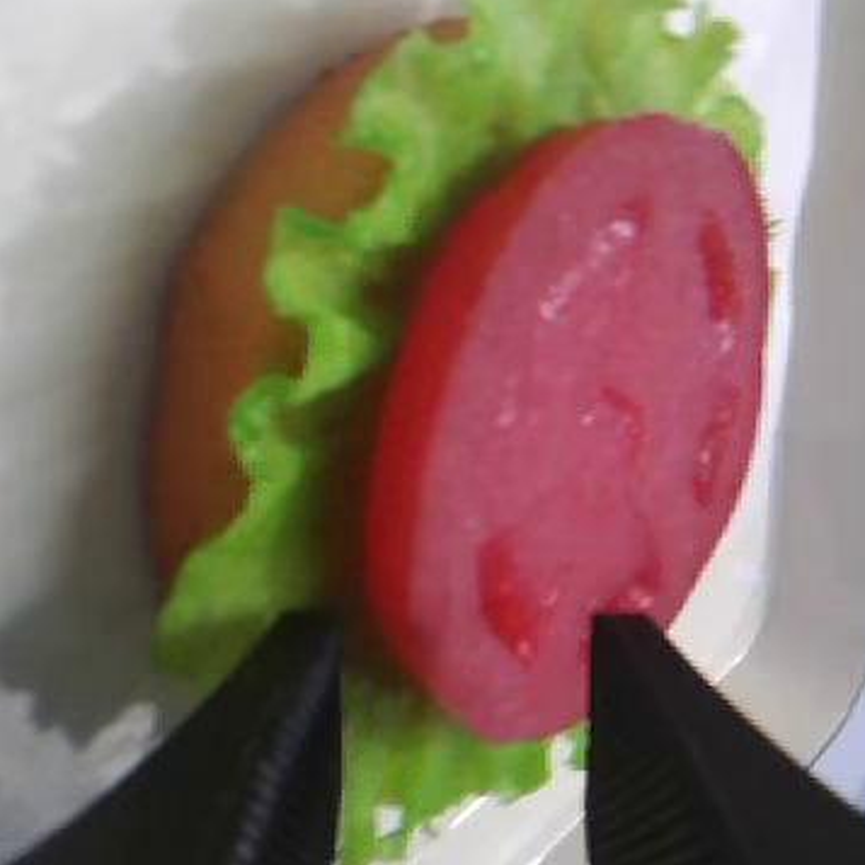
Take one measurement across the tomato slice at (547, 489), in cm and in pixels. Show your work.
Actual span ≈ 7.3 cm
Edge pixels: (467, 723), (673, 122)
Span in the image = √((673 - 467)² + (723 - 122)²) = 635 px
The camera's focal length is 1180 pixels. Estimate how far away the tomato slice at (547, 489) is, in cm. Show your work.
Depth = focal length · actual span / span in the image = 1180 · 7.3 / 635 = 13.6 cm
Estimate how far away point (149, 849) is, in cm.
7.4
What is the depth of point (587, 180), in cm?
12.6
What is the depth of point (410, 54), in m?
0.11
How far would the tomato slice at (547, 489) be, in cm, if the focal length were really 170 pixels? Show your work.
Depth = focal length · actual span / span in the image = 170 · 7.3 / 635 = 2.0 cm
